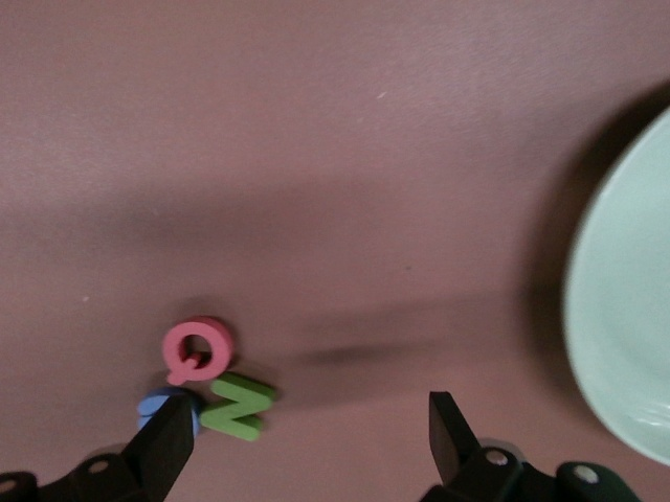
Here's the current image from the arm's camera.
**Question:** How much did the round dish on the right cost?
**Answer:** Can't tell its price from here.

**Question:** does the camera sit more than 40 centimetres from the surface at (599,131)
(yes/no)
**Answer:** no

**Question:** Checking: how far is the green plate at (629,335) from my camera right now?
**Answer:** It's about 20 centimetres away.

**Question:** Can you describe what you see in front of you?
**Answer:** I see a pinkish-brown surface with a small cluster of colourful letter shapes at the lower left: a pinkish-red Q, a green letter and a partly hidden blue piece. Part of a pale green round dish is at the right edge, and my two black gripper fingers reach in from the bottom.

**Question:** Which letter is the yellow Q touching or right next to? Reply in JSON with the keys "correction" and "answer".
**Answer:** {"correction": "The Q is pinkish red, not yellow.", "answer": "It is right next to a green letter that looks like an N or a Z."}

